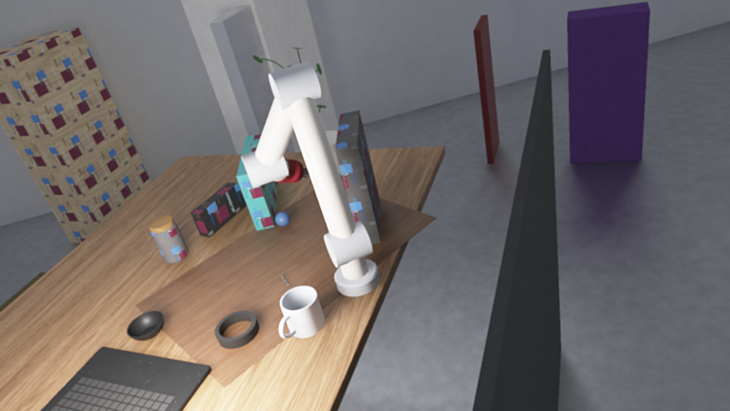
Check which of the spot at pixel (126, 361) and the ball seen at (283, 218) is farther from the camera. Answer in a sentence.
As for the spot at pixel (126, 361) and the ball seen at (283, 218), the farther away is the ball seen at (283, 218).
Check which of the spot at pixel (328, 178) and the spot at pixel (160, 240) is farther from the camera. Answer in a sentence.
As for the spot at pixel (328, 178) and the spot at pixel (160, 240), the farther away is the spot at pixel (160, 240).
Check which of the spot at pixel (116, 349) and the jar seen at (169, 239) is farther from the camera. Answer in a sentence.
As for the spot at pixel (116, 349) and the jar seen at (169, 239), the farther away is the jar seen at (169, 239).
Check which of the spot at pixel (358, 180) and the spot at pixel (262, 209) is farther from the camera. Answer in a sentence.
As for the spot at pixel (358, 180) and the spot at pixel (262, 209), the farther away is the spot at pixel (262, 209).
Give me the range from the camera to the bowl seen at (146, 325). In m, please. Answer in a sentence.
The camera sees the bowl seen at (146, 325) at a depth of 1.34 m.
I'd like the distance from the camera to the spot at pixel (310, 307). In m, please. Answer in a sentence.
The spot at pixel (310, 307) appears at a camera distance of 1.17 m.
